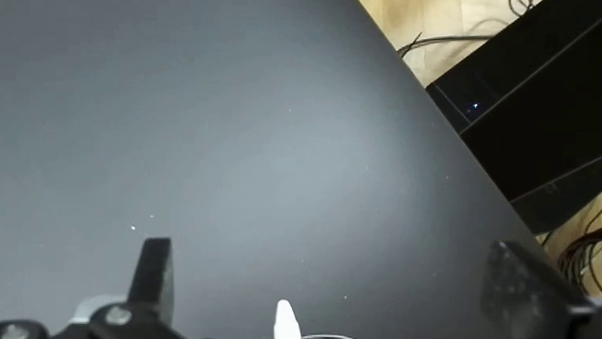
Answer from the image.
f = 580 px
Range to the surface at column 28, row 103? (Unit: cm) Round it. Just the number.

34

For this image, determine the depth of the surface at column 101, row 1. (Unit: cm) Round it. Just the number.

38

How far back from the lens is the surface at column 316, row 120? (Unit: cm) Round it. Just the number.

38

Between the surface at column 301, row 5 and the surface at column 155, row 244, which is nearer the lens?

surface at column 155, row 244

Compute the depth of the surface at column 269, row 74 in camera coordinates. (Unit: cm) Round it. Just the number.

38

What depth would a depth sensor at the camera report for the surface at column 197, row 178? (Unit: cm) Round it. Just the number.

35

